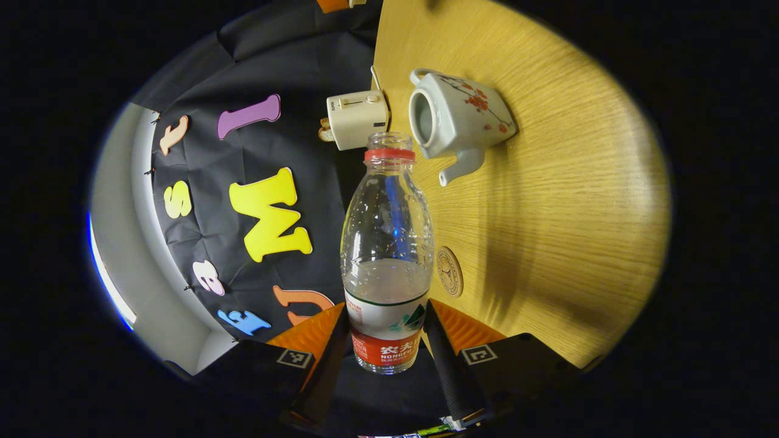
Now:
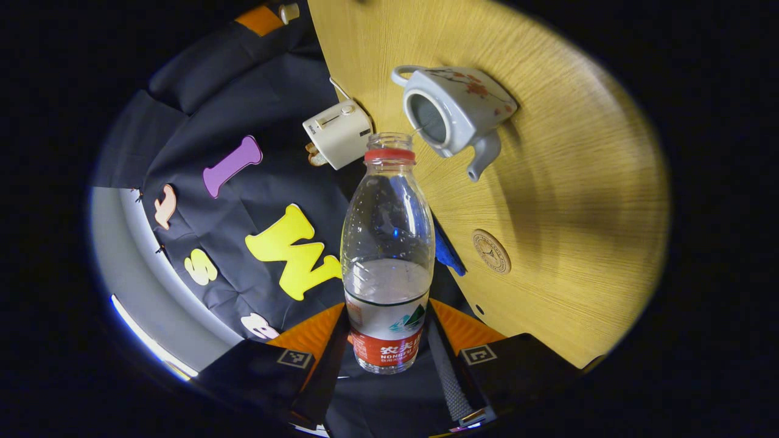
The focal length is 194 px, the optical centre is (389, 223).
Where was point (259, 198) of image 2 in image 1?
[259, 153]
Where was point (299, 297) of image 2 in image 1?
[258, 258]
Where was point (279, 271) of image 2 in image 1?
[248, 227]
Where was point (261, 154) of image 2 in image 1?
[279, 114]
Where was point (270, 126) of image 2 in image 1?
[298, 92]
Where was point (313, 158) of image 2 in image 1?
[322, 132]
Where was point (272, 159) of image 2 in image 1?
[287, 121]
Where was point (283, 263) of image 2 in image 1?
[256, 220]
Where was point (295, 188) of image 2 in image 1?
[295, 154]
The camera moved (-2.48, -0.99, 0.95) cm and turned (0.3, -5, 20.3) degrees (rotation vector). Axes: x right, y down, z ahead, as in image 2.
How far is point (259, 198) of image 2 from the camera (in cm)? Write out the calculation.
In image 1: (259, 153)
Lens distortion: too large to triangulate
Estimated depth ≈ 58.4 cm
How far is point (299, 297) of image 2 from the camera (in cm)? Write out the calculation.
In image 1: (258, 258)
Lens distortion: too large to triangulate
Estimated depth ≈ 63.8 cm
